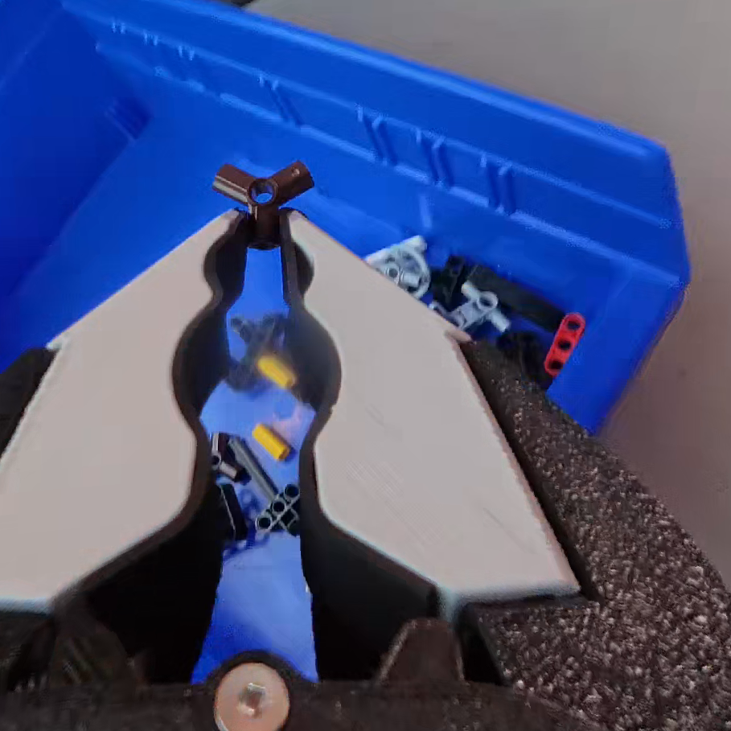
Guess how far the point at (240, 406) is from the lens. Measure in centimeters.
27.7 cm
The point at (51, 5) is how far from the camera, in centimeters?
26.8 cm
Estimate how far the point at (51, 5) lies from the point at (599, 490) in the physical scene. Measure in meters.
0.315 m
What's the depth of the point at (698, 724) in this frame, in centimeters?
6.3 cm
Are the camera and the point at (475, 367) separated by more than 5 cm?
yes
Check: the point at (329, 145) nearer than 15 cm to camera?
no
